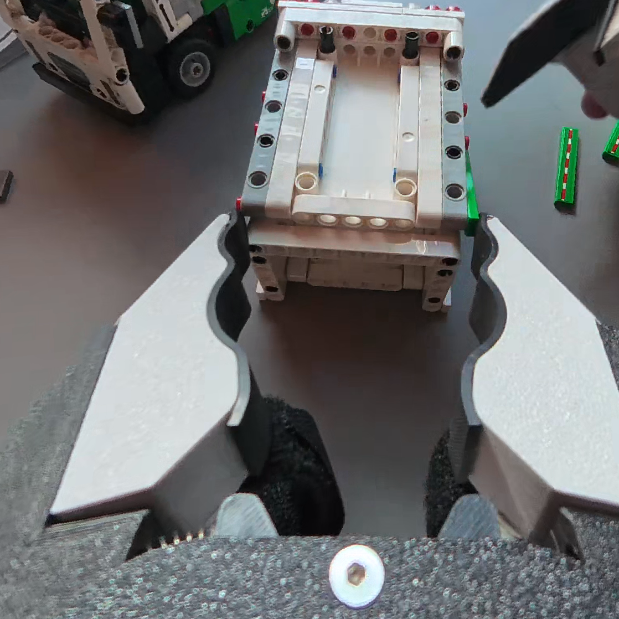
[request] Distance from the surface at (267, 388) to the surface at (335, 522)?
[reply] 52 millimeters
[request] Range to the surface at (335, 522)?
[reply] 156 millimeters
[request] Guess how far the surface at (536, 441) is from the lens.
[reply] 67 millimeters
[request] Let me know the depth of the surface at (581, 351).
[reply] 80 millimeters
